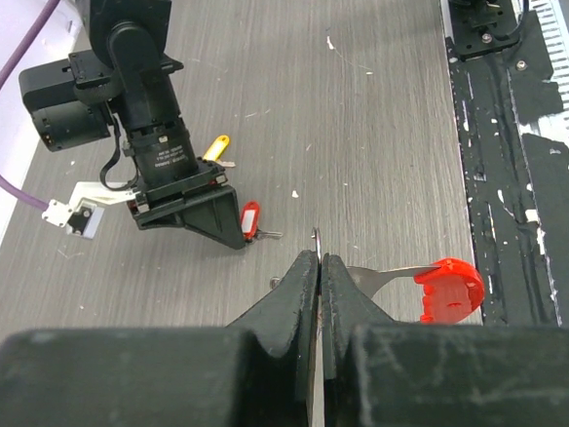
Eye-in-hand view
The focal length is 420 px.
> Which is closest to the camera between pixel (279, 193) and pixel (43, 262)? Reply in plain English.
Closer: pixel (279, 193)
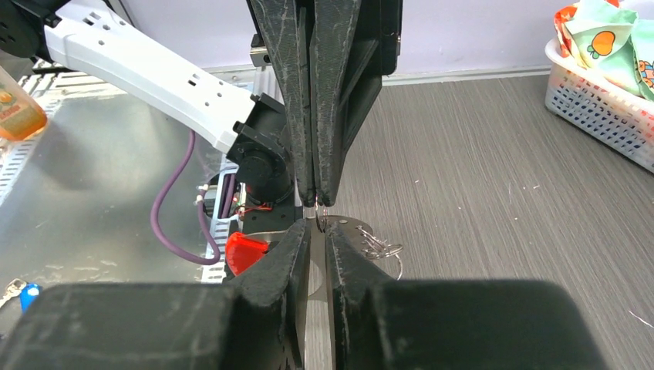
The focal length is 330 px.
> Which is closest to the camera between pixel (271, 140) and pixel (69, 240)? Reply in plain English.
Closer: pixel (271, 140)
